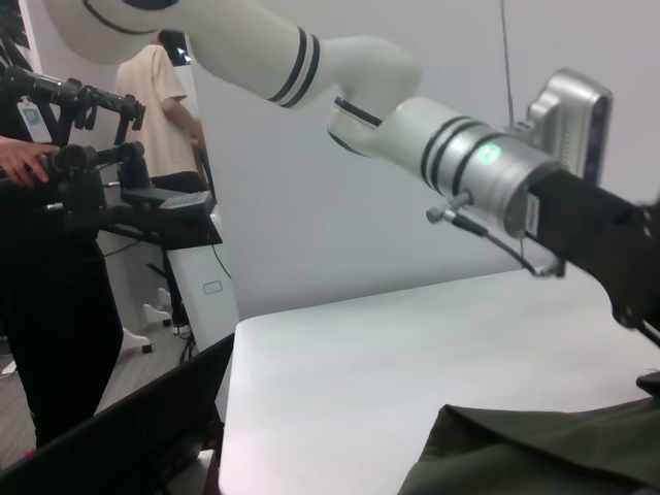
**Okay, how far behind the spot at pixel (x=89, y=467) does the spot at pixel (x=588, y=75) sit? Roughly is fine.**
7in

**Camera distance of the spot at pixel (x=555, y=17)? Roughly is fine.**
32in

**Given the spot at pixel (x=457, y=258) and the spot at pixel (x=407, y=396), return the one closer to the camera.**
the spot at pixel (x=407, y=396)

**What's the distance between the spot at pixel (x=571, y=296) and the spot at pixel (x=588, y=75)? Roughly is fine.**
13in

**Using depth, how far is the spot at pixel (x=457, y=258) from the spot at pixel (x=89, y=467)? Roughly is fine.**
21in

